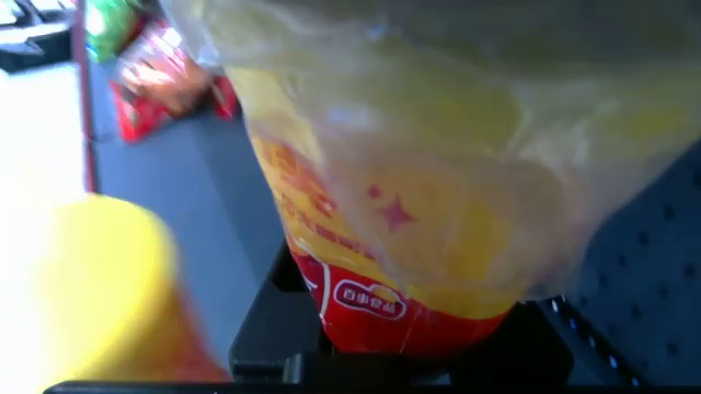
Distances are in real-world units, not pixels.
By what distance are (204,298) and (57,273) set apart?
268mm

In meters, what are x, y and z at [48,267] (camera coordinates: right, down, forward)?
(-0.092, 0.022, 0.109)

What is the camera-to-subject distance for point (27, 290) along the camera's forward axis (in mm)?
104

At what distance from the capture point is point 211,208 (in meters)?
0.440

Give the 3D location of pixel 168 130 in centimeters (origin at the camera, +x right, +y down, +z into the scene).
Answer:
(-27.2, -9.8, 54.0)

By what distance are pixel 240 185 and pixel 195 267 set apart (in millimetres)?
128

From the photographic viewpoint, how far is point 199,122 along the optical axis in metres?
0.557

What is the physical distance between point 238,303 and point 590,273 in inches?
11.98

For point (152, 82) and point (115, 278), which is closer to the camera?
point (115, 278)

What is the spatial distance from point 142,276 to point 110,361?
0.024m

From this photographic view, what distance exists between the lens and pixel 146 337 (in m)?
0.102

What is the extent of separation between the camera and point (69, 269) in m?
0.108

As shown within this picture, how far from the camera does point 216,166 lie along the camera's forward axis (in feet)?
1.616

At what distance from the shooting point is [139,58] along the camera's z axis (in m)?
0.512

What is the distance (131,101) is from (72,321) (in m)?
0.495

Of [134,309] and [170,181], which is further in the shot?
[170,181]

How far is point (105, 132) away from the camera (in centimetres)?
52.8

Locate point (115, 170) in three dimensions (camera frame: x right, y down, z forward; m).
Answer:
(-0.313, -0.034, 0.480)

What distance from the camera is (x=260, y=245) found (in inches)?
15.93

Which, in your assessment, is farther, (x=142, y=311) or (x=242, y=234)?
(x=242, y=234)

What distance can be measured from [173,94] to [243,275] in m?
0.298
